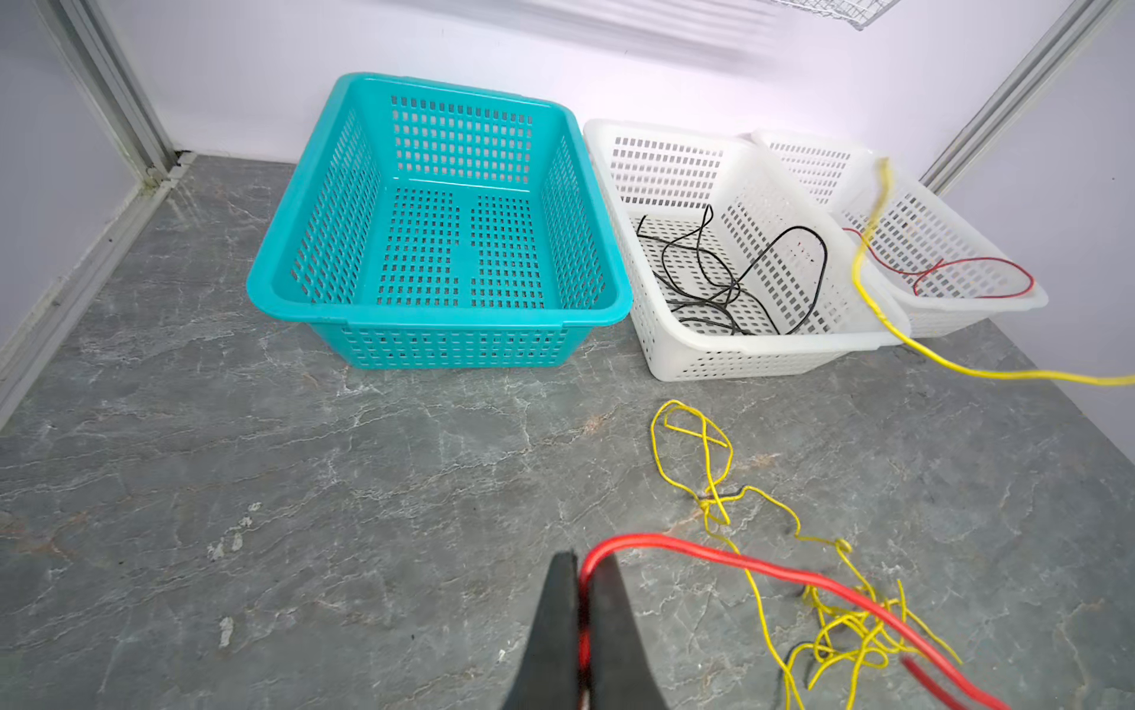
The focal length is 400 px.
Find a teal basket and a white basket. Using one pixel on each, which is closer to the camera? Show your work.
Teal basket: pixel (439, 249), depth ~ 45.6 cm
White basket: pixel (664, 171), depth ~ 55.7 cm
Compare the depths: 45.6 < 55.7
Answer: teal basket
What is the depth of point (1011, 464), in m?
0.447
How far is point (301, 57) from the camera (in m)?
0.451
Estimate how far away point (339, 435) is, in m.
0.313
